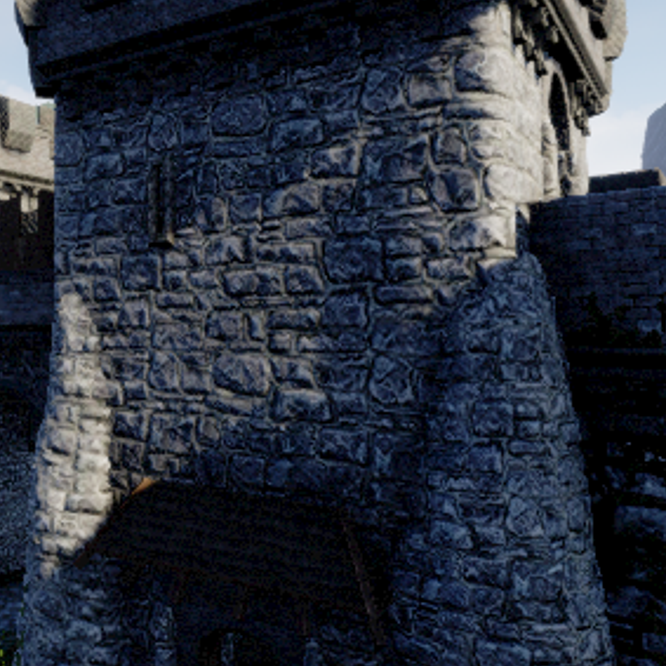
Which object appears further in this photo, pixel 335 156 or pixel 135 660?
pixel 135 660

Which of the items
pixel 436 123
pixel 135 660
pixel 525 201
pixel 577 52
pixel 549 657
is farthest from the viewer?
pixel 577 52

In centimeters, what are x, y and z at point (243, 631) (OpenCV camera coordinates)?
(-173, 543, 1437)

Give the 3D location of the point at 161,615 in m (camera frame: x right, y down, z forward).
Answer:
(-3.44, 5.52, 15.04)

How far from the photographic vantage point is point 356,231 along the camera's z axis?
43.9ft

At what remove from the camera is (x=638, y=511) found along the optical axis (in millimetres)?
13640

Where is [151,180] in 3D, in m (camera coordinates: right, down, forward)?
(-3.73, -3.17, 14.99)

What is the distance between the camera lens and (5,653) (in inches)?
746

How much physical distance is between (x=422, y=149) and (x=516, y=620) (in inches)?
283

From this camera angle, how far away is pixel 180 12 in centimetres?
1419

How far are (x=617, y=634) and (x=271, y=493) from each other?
19.2ft

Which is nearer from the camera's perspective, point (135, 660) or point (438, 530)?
point (438, 530)

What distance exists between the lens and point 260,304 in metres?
14.2

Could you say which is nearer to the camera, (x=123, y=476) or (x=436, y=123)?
(x=436, y=123)

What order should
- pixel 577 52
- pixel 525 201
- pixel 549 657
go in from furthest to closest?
1. pixel 577 52
2. pixel 525 201
3. pixel 549 657

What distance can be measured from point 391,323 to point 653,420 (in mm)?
4230

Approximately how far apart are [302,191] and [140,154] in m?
3.95

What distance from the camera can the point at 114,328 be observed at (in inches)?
614

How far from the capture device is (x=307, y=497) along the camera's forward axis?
13.9m

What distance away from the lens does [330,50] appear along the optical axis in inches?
531

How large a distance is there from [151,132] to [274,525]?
26.7 ft

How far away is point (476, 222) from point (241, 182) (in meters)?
4.43

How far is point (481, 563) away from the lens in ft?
39.5
